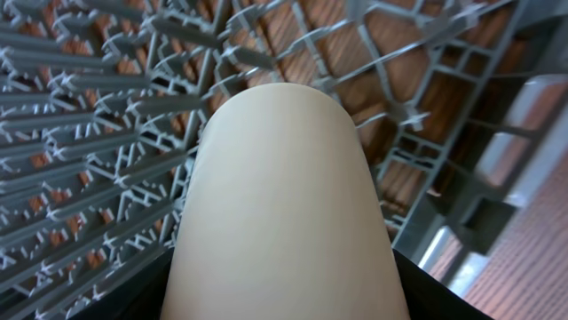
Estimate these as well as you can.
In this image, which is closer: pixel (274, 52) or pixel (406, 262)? Should be pixel (406, 262).
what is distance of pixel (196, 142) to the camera Approximately 27.1 centimetres.
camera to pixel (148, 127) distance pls It's 26.7 centimetres away.
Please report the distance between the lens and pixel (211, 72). Depth: 25.1 centimetres.
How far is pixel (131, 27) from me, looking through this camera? Maybe 25.6 centimetres.
